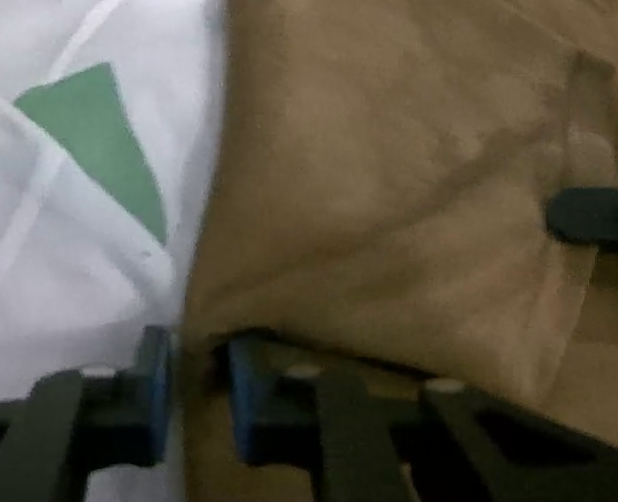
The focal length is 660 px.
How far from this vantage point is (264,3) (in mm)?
218

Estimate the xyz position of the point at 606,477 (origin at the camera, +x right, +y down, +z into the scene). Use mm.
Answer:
(39, 29, 74)

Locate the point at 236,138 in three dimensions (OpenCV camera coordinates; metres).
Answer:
(-0.021, -0.034, 0.194)

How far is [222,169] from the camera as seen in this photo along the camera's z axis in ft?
0.622

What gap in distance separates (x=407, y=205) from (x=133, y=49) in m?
0.104

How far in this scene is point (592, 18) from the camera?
313 millimetres

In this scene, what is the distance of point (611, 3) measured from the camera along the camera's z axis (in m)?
0.327

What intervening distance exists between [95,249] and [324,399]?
0.097m

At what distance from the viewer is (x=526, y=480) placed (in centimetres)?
7.5

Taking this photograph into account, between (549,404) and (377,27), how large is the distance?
0.147m

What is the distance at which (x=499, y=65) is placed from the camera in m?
0.261

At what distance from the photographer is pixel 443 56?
0.249 metres

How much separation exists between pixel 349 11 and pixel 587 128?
4.63 inches

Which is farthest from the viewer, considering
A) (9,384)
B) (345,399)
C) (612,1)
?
(612,1)

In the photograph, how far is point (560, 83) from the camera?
0.897 ft

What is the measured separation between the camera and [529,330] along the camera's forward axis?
0.660 ft

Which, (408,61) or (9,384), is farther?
(408,61)

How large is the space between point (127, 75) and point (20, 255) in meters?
0.073

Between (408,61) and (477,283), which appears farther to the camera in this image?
(408,61)

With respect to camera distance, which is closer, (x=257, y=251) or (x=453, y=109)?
(x=257, y=251)

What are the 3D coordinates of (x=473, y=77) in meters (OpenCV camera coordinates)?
(0.067, -0.067, 0.251)

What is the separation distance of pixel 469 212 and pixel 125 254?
109 millimetres

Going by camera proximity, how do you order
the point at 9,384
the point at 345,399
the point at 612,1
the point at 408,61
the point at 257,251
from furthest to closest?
the point at 612,1, the point at 408,61, the point at 257,251, the point at 9,384, the point at 345,399
